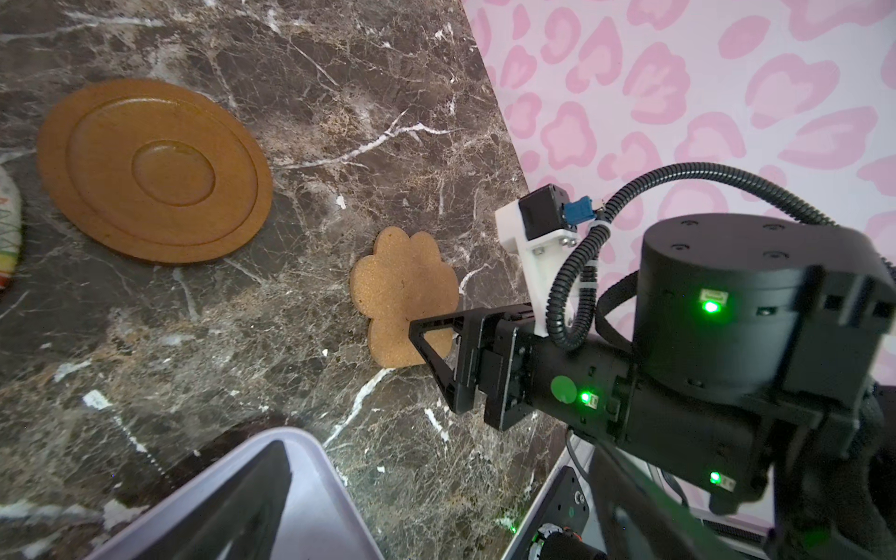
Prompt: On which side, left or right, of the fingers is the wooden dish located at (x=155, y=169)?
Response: I'd say left.

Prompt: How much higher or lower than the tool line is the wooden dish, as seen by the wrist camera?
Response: 5.8 cm up in the tool frame.

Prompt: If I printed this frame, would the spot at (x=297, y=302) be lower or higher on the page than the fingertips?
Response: The spot at (x=297, y=302) is higher in the frame.

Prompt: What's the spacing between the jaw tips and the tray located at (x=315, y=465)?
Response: It's 16.8 cm.

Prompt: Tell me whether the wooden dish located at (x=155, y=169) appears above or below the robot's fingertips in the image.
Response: In the image, the wooden dish located at (x=155, y=169) is above the robot's fingertips.

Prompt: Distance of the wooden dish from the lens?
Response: About 19.1 cm.

